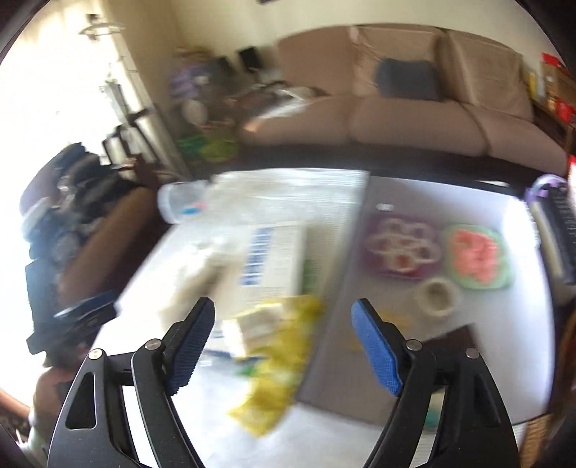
Prompt: What's the z-distance of the point at 252,153 from the camera? Roughly is fine.
Response: 114 cm, roughly.

Prompt: Seen from the camera, which is farther off, the point at 291,334 or the point at 423,155?
Response: Farther: the point at 423,155

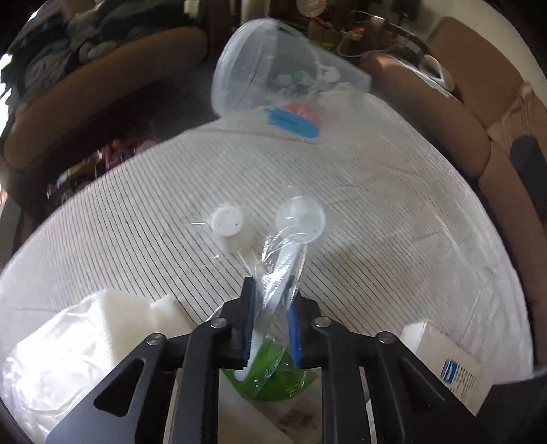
Prompt: What's the z-distance of the point at 254,65 from the camera? Roughly is fine.
Response: 12 cm, roughly.

Prompt: Seen from the camera, which is farther off, the point at 319,398 or the point at 208,172?
Response: Farther: the point at 208,172

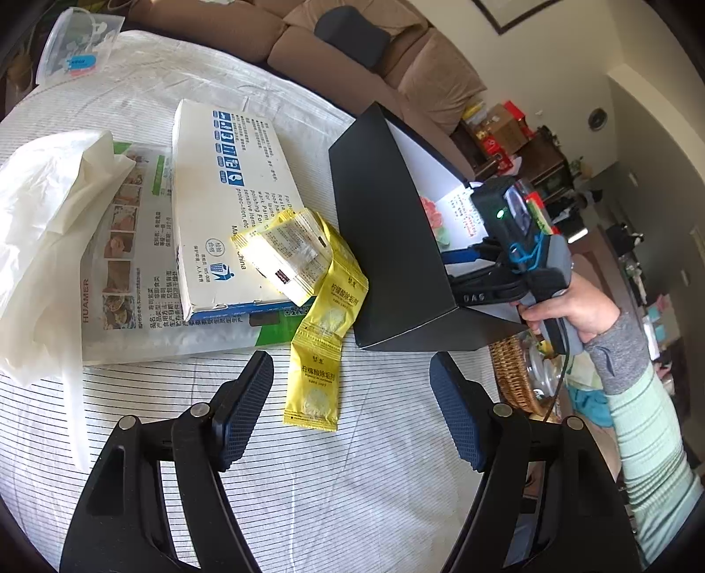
Prompt: What's the z-distance of the point at 341,196 from the camera? Roughly is fine.
Response: 35 cm, roughly.

Prompt: Seen from the camera, which is farther off, the point at 285,419 or the point at 421,141?
Response: Farther: the point at 421,141

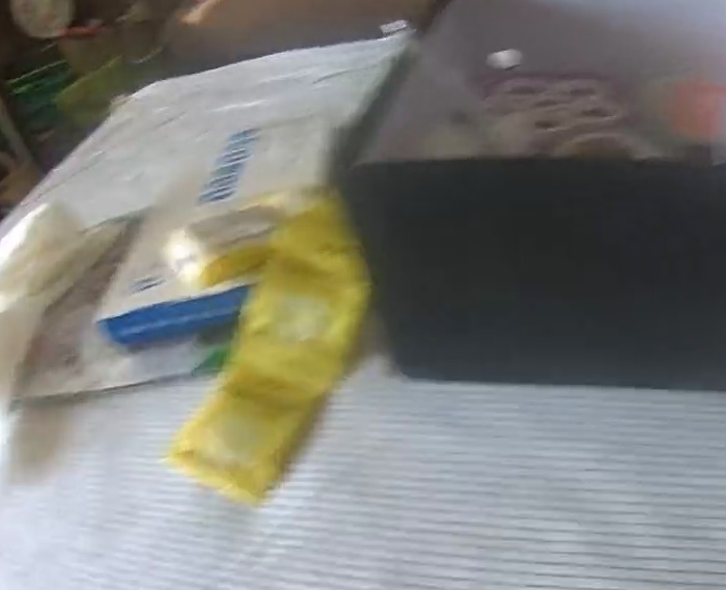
Prompt: What's the z-distance of the point at 704,577 from the camera? Roughly is fine.
Response: 20 cm, roughly.

Prompt: Seen from the camera, which is farther off, the point at 23,80 or the point at 519,531?
Response: Farther: the point at 23,80

